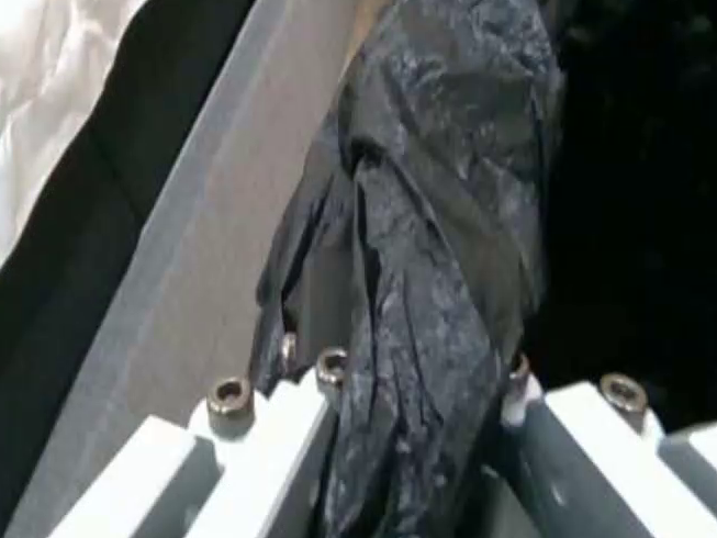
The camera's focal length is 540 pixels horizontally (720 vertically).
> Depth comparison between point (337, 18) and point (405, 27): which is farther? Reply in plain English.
Measured from the camera, the farther of point (337, 18) and point (405, 27) is point (337, 18).
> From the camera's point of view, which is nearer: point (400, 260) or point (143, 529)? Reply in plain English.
Of point (400, 260) and point (143, 529), the lower depth value goes to point (143, 529).
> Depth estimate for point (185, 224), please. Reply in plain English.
From where the picture was taken, point (185, 224) is about 48.9 centimetres away.
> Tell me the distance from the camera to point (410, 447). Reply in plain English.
The estimated depth of point (410, 447) from the camera is 8.9 centimetres.
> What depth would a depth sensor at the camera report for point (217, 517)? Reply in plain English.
Looking through the camera, point (217, 517) is about 7.1 centimetres away.
